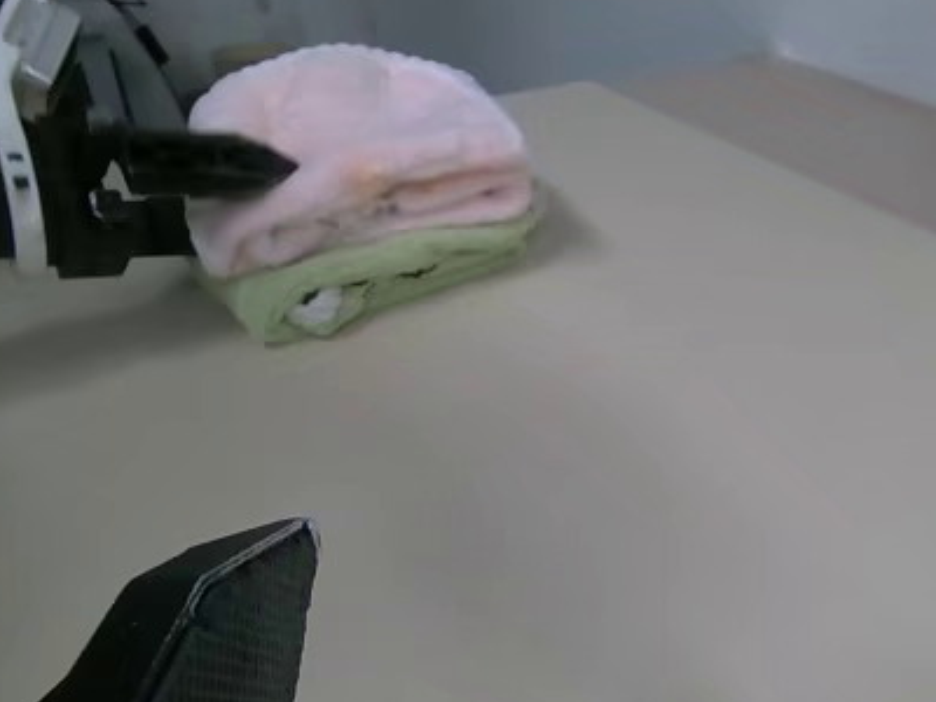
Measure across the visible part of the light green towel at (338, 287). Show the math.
Real size ≈ 15.5 cm
Endpoints: (233, 309), (524, 249)
Apparent size = √((524 − 233)² + (309 − 249)²) = 297 px
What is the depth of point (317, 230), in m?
0.423
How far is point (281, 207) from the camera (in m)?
0.410
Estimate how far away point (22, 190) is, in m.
0.360
